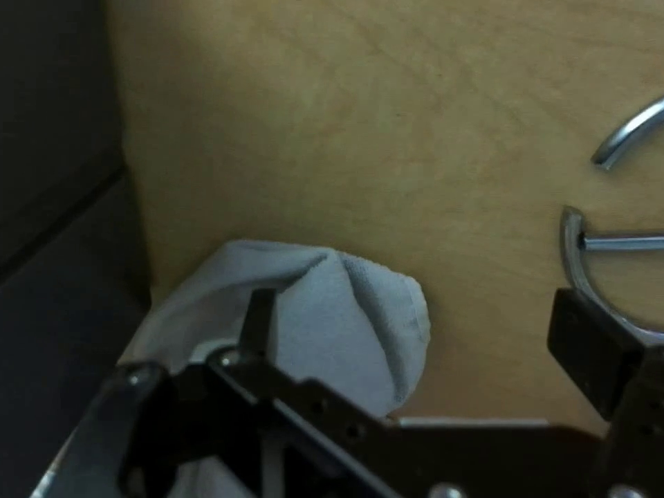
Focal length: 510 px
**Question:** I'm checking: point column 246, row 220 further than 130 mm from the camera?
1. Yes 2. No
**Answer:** 1

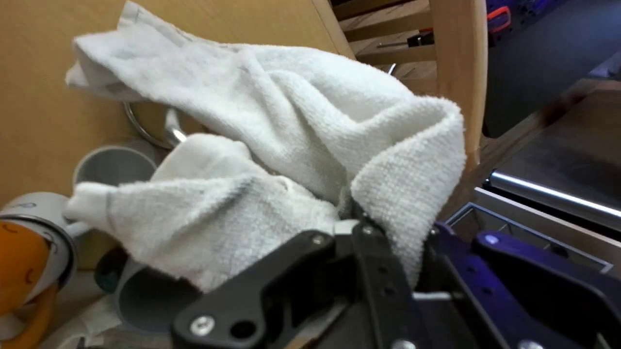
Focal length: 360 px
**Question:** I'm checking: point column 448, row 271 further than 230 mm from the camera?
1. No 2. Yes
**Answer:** 1

